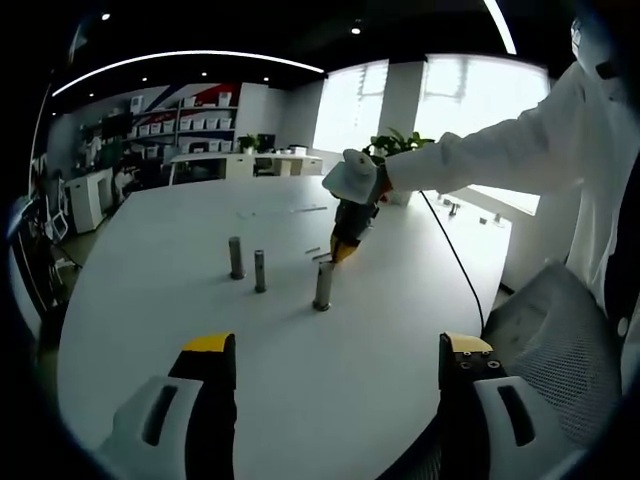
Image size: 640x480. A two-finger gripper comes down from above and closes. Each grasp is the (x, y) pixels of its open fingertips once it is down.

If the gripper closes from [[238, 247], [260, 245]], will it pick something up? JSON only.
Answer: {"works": false, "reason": "misses"}

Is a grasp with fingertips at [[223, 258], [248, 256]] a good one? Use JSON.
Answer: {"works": true}

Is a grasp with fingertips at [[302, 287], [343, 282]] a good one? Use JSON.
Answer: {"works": true}

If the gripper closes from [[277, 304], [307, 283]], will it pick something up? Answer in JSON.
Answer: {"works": false, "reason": "finger_hits_object"}

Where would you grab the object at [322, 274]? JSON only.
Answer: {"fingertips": [[310, 283], [336, 287]]}

